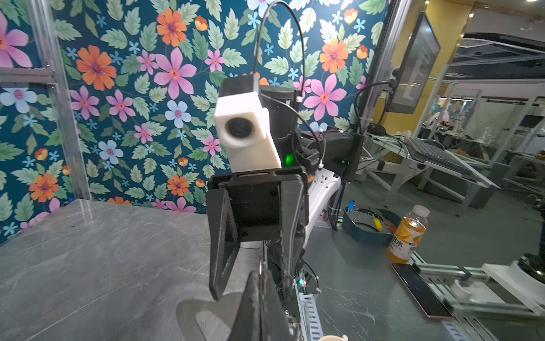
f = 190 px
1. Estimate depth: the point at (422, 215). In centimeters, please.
59.7
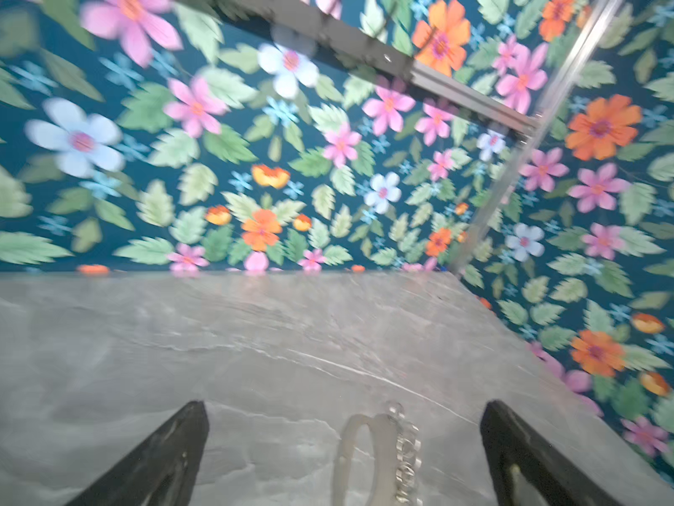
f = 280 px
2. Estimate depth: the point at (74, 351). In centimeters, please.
34.2
